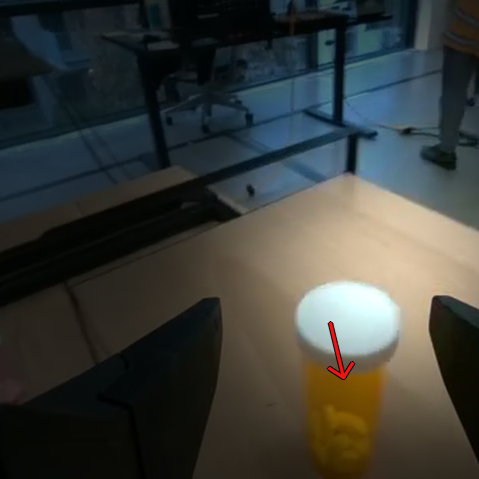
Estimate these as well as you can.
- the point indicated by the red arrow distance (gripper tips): 16 mm
